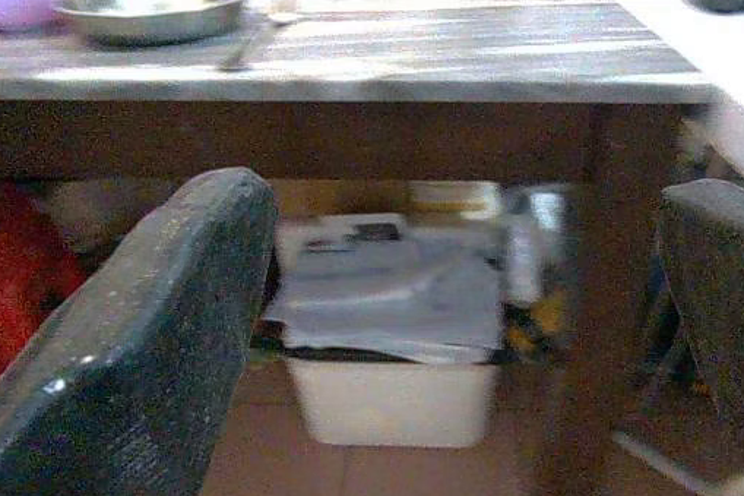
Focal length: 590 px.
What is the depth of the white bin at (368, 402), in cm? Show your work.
True size ≈ 29.6 cm
Edges: (298, 400), (490, 408)
Size in pixels = √((490 - 298)² + (408 - 400)²) = 192 px
Depth = focal length · true size / size in pixels = 590 · 29.6 / 192 = 91.0 cm
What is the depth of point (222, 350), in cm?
7.8
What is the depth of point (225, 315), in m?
0.078
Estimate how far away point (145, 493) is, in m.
0.063
